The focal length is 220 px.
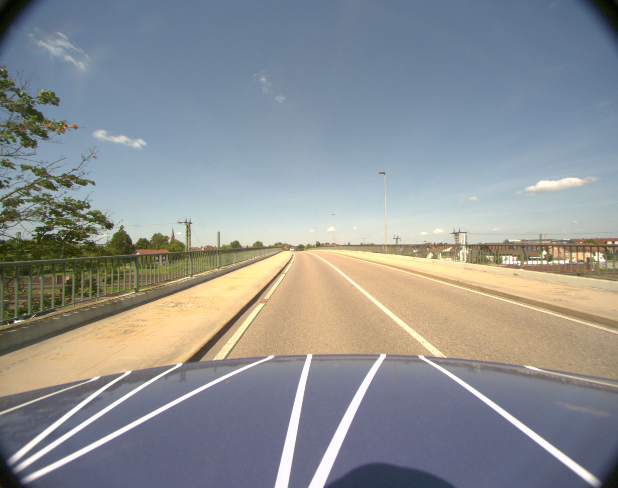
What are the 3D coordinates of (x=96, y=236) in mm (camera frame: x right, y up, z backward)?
(-6481, 286, -6578)

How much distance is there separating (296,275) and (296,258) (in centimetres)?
1361

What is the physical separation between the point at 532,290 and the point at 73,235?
14.3 metres

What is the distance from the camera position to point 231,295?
6736 millimetres

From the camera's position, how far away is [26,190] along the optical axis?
552 cm

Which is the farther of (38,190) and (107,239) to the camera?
(107,239)

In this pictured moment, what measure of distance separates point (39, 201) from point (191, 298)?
4.87 metres

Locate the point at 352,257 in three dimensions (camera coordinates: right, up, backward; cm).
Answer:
(452, -121, -2334)

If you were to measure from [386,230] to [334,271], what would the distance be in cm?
1125

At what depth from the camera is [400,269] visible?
1172cm

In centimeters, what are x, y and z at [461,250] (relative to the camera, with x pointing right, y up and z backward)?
(770, -22, -1105)

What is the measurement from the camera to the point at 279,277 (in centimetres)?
1113

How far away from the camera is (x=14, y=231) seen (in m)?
5.22

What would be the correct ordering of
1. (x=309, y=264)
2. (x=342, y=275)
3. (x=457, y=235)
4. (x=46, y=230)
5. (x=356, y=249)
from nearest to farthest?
(x=46, y=230), (x=342, y=275), (x=309, y=264), (x=356, y=249), (x=457, y=235)

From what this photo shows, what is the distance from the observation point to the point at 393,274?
1104cm

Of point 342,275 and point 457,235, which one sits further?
point 457,235

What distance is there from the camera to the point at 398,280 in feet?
30.2

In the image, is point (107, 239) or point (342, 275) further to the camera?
point (342, 275)

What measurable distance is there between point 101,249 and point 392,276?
1147 centimetres

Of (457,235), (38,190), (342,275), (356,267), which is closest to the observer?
(38,190)

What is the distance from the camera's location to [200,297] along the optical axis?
639cm

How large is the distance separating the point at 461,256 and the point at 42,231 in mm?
16128

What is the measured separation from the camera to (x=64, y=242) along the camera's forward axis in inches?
270
